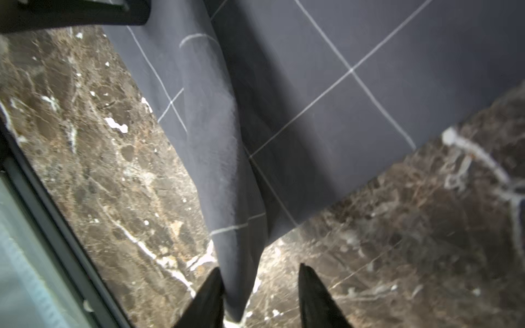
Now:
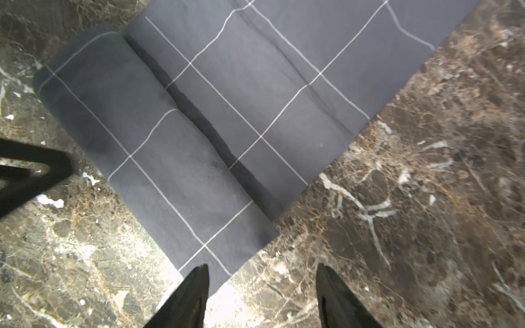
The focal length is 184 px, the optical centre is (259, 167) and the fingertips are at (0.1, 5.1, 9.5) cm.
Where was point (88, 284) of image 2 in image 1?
[150, 208]
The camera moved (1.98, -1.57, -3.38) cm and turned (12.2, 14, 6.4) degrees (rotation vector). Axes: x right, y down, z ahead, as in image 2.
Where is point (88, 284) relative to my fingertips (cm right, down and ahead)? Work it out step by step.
In image 1: (150, 208)
Lens distortion: small
Without the rotation = (150, 208) rotated by (-12.2, -14, -6.4) degrees = (72, 286)
Shift in x = 72 - 88 = -16 px
Pixels from centre = 72 - 259 = -187 px
Depth = (focal length * move right - pixels from centre * move ahead) / shift = (184 * 1.98 - (-187) * (-3.38)) / (-16) = (364.32 - 632.06) / (-16) = -267.74 / (-16) = 16.7 cm
Right of the camera ~ -15.6 cm
Down from the camera ~ 9.9 cm
From the fingertips = (right, down, depth) - fingertips = (-15.6, 9.9, 16.7) - (0.1, 5.1, 9.5) = (-15.7, 4.8, 7.2) cm
Would closing now pinch that exact spot? no
